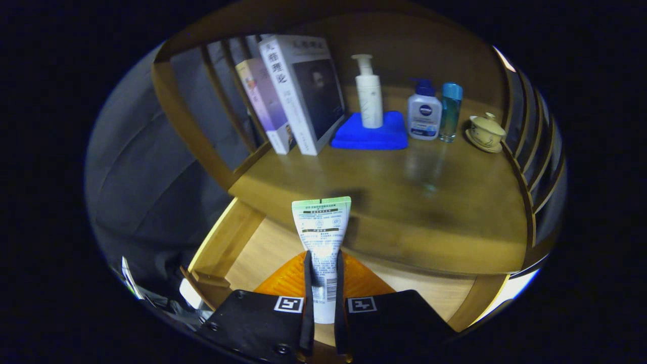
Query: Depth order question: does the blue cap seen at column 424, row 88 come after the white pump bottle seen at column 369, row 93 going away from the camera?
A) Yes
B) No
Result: B
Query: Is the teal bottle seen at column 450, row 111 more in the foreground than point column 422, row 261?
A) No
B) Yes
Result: A
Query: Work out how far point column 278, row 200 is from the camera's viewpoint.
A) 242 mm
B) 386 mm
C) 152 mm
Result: A
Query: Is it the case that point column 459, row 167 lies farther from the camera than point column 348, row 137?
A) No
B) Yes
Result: A
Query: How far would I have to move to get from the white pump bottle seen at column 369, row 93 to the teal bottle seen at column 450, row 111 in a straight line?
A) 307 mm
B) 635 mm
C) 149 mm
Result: C
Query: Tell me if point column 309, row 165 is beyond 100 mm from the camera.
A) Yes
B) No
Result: A
